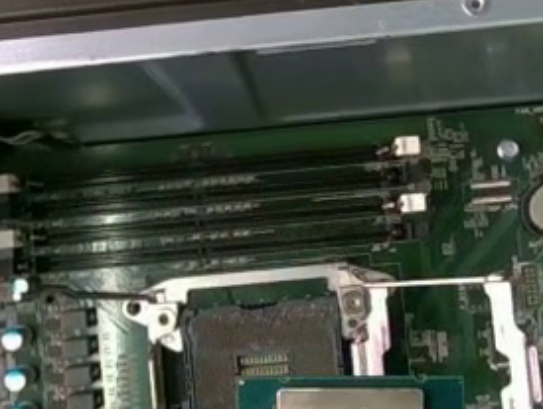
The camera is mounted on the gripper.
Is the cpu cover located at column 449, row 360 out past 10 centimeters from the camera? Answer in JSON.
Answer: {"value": true}
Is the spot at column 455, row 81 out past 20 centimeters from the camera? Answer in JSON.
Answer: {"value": true}
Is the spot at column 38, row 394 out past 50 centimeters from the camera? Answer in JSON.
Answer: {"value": false}
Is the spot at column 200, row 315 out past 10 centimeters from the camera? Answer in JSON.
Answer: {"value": true}
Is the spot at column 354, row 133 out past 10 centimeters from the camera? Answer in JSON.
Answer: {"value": true}
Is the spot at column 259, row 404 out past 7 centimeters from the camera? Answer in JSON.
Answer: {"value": true}
